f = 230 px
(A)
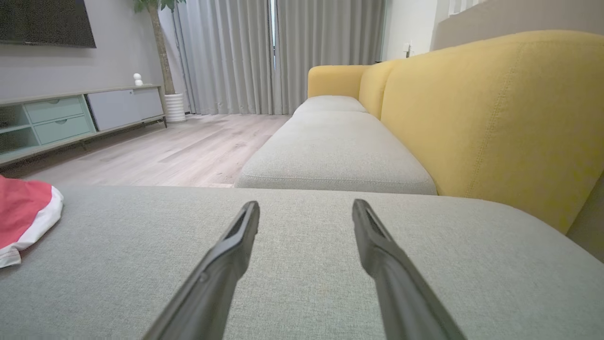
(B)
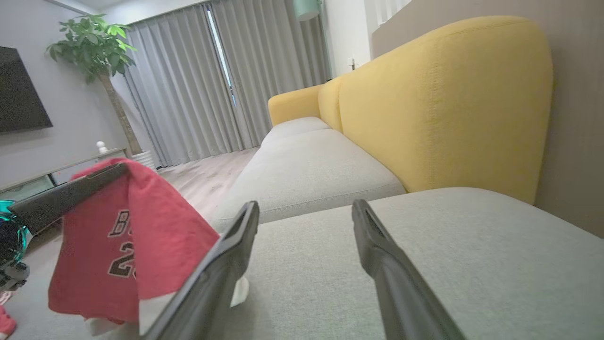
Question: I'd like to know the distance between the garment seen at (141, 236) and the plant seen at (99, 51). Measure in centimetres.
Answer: 346 cm

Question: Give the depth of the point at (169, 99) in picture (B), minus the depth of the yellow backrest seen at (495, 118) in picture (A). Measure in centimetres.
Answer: 293 cm

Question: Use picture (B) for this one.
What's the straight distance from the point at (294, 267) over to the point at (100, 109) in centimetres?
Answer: 363 cm

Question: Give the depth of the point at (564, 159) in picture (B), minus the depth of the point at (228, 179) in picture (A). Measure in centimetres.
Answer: -93 cm

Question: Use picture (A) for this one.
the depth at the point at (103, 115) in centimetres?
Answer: 198 cm

